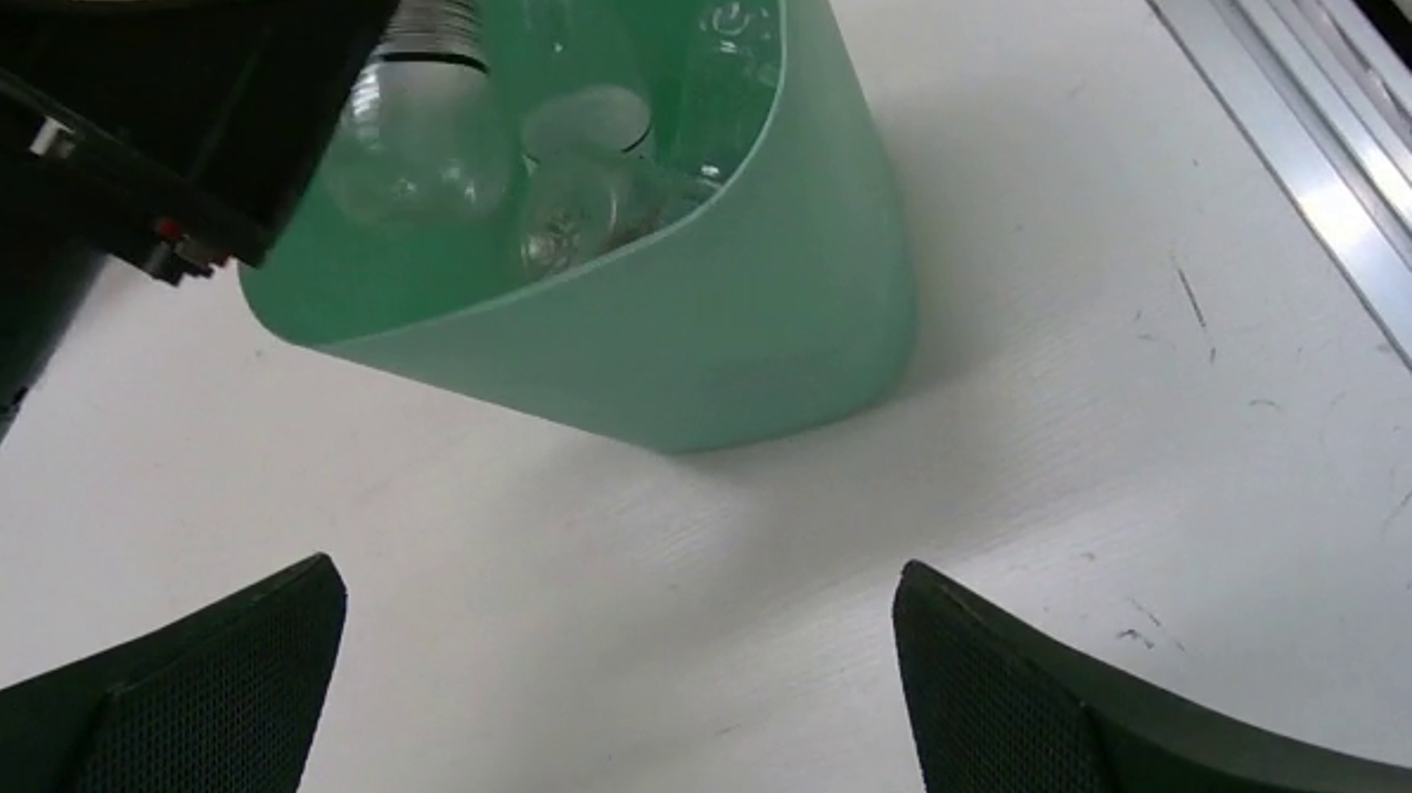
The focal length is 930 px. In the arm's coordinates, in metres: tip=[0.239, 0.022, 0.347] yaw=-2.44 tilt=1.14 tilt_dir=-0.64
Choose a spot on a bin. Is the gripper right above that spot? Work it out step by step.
Bin: pixel (702, 344)
Where the gripper would land: (949, 636)
Gap right in the image ~ -0.055 m
Gap up in the image ~ 0.100 m
Image right, in the arm's axes = (cos(yaw), sin(yaw)) = (cos(-2.44), sin(-2.44)) = (-0.764, -0.645)
Image up, in the arm's axes = (-sin(yaw), cos(yaw)) = (0.645, -0.764)
Move = gap right * image right + gap up * image up = -0.055 * (-0.764, -0.645) + 0.100 * (0.645, -0.764) = (0.107, -0.041) m
Goal = tip + move = (0.239, 0.022) + (0.107, -0.041) = (0.346, -0.019) m
Distance to move = sqrt(0.107**2 + (-0.041)**2) = 0.115 m
Lined up (within 0.02 m)? 0.115 >= 0.02, so no
